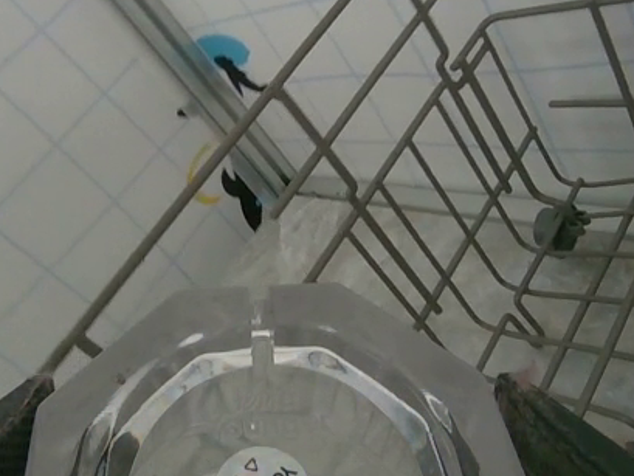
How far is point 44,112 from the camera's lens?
0.532 m

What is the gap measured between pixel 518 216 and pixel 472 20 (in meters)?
0.159

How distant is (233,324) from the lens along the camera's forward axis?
9.1 centimetres

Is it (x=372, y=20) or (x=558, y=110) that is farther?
(x=372, y=20)

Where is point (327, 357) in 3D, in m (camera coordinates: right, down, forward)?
(0.001, 0.017, 0.090)

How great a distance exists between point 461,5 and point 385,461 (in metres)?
0.349

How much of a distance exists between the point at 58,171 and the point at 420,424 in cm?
53.8

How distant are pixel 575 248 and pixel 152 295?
1.363ft

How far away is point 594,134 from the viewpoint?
400mm

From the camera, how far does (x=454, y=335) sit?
423 millimetres

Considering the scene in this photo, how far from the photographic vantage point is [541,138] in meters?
0.436

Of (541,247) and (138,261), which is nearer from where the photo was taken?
(138,261)

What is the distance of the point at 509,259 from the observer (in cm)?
44.0

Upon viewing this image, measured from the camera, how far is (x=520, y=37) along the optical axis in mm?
373

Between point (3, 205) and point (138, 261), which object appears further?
point (3, 205)

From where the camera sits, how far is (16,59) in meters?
0.509

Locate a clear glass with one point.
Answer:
(227,360)

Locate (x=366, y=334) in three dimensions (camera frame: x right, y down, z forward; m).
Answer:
(0.007, 0.014, 0.091)
